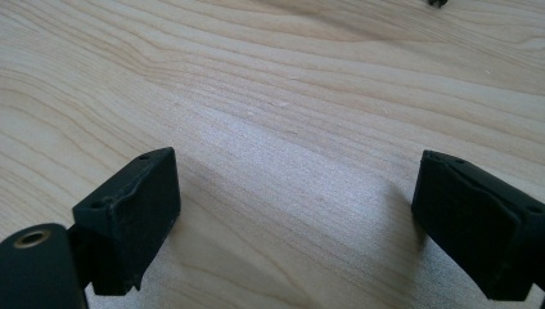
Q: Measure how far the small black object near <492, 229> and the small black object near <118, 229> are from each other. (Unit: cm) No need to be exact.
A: Roughly 9 centimetres.
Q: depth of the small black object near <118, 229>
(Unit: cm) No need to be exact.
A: It's about 7 centimetres away.
